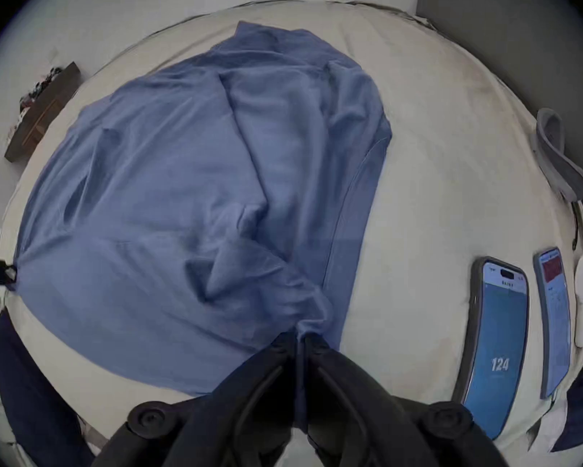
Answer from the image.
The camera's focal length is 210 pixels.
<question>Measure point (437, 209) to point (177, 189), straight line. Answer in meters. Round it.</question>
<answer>0.19 meters.</answer>
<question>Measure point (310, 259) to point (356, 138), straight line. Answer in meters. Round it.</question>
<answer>0.10 meters.</answer>
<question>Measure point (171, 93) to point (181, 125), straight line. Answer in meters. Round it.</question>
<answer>0.07 meters.</answer>
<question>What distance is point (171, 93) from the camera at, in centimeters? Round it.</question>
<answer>17 centimeters.</answer>
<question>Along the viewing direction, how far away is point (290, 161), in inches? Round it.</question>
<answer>6 inches.</answer>
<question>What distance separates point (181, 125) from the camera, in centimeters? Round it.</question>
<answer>16 centimeters.</answer>
